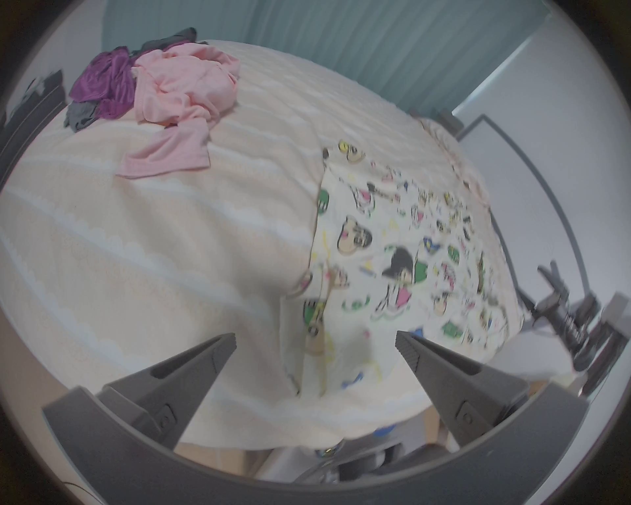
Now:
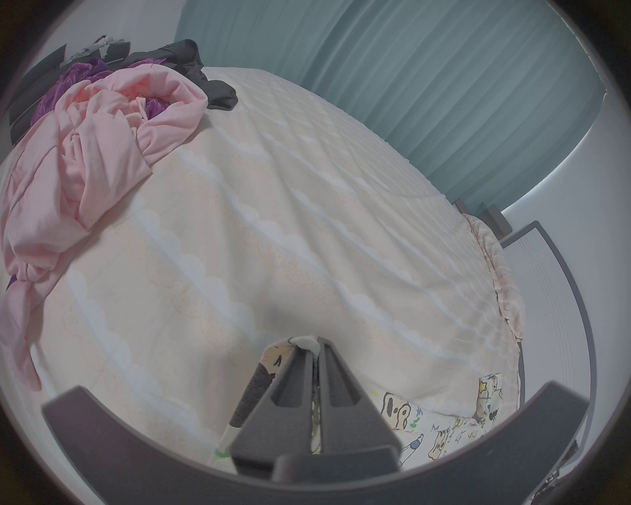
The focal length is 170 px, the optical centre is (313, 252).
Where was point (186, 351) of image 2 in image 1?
[298, 133]
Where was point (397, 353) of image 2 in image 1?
[374, 149]
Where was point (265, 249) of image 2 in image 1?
[305, 113]
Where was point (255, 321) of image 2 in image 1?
[315, 128]
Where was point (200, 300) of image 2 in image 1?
[294, 122]
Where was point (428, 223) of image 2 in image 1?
[378, 115]
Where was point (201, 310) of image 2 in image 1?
[296, 124]
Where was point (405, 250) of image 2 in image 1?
[364, 121]
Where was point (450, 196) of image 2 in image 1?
[402, 106]
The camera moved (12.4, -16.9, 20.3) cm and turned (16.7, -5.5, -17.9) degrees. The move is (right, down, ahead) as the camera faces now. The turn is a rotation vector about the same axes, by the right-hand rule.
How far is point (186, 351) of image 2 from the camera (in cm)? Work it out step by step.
Match in image 1: (298, 133)
Lens distortion: too large to triangulate
Depth by eye ~ 7.8 cm
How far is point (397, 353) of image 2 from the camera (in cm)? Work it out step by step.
Match in image 1: (374, 149)
Lens distortion: too large to triangulate
Depth by eye ~ 14.4 cm
